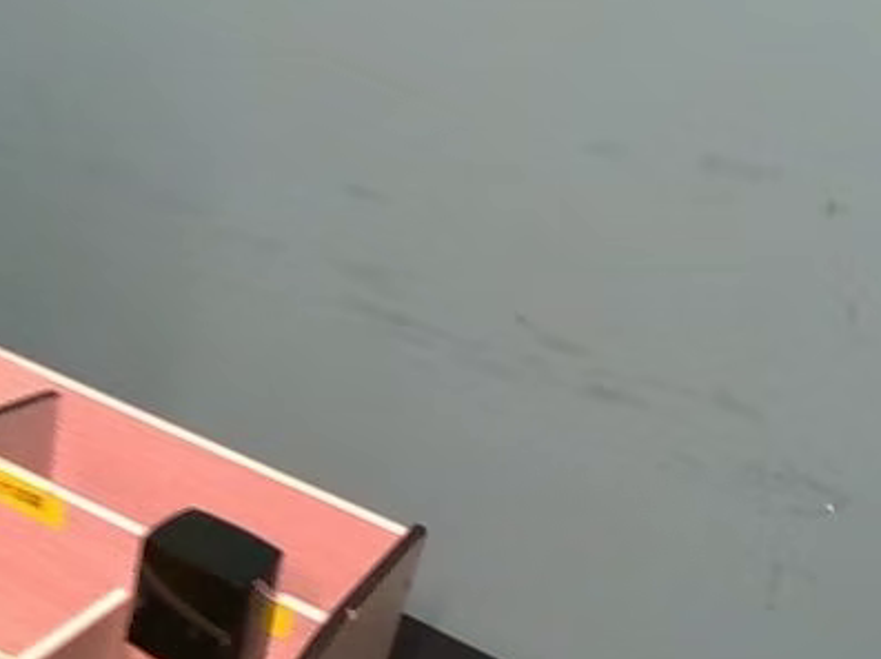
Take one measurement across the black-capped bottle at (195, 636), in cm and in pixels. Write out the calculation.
True span ≈ 4.2 cm
Opposite edges: (129, 624), (262, 648)
Apparent span = √((262 − 129)² + (648 − 624)²) = 135 px
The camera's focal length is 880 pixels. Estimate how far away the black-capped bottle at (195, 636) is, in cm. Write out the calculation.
Distance = focal length × true span ÷ apparent span = 880 × 4.2 ÷ 135 = 27.4 cm
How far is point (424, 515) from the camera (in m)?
0.509
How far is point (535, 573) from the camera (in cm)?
49.3
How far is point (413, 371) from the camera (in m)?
0.486
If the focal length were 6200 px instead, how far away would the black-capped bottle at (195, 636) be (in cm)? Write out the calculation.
Distance = focal length × true span ÷ apparent span = 6200 × 4.2 ÷ 135 = 192.9 cm
